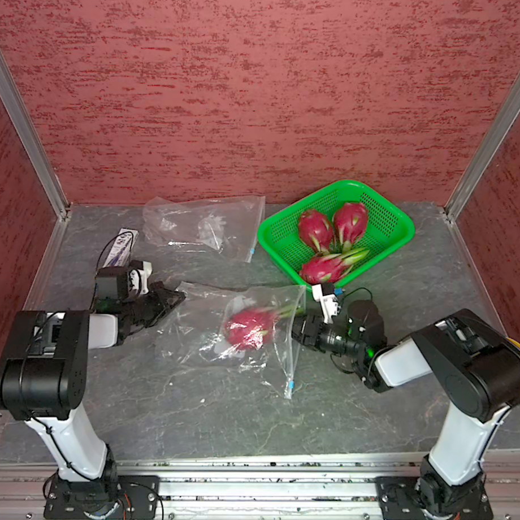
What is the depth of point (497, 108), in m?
1.013
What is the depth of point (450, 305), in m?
1.032
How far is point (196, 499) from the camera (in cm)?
76.6
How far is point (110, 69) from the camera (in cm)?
93.1
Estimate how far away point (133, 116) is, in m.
1.027
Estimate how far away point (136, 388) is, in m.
0.891
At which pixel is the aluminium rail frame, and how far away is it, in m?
(228, 490), 0.772 m
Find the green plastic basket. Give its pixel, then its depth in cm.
(389, 227), 113.0 cm
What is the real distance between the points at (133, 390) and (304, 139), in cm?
74.0
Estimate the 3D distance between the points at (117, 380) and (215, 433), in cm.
24.7
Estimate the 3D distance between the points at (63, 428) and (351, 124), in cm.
90.7
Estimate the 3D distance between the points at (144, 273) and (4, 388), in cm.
46.2
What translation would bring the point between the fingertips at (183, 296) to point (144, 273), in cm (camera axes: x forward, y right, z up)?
-4.0, -8.4, 5.6
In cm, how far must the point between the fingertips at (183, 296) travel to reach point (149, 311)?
12.0
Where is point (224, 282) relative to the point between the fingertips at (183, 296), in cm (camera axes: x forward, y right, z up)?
9.3, 9.2, 2.4
